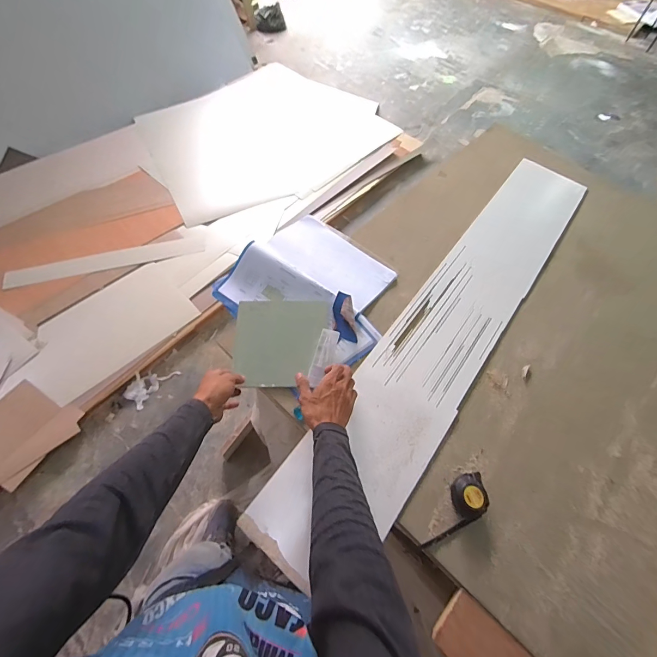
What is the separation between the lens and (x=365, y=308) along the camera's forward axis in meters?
0.831

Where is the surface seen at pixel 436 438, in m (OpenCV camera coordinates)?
(0.208, 0.212, 0.689)

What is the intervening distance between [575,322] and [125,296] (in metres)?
1.720

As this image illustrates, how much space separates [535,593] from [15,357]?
183.2cm

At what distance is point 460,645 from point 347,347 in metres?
0.525

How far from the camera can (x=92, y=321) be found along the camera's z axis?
157.6cm

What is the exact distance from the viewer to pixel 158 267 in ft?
5.627

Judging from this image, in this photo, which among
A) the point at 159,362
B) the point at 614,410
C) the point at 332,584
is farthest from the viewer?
the point at 159,362

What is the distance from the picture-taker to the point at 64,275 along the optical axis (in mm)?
1673

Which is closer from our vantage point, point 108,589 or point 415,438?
point 108,589

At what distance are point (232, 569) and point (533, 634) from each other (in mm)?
479

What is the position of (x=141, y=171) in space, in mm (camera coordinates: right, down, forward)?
(-1008, -847, 1928)

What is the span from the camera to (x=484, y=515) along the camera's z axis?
0.637 metres

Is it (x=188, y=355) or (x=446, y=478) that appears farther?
(x=188, y=355)

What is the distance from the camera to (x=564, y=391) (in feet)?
2.480

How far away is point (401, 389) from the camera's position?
73.7 cm

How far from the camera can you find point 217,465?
1.386 meters

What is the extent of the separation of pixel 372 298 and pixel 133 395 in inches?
45.98

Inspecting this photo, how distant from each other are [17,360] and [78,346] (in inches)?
8.17

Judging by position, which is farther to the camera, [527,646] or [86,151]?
[86,151]

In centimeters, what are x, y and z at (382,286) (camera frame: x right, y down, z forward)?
(13.1, -10.0, 85.6)

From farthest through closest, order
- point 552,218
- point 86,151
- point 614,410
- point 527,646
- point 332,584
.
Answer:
point 86,151, point 552,218, point 614,410, point 527,646, point 332,584

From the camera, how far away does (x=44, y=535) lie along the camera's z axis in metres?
0.318
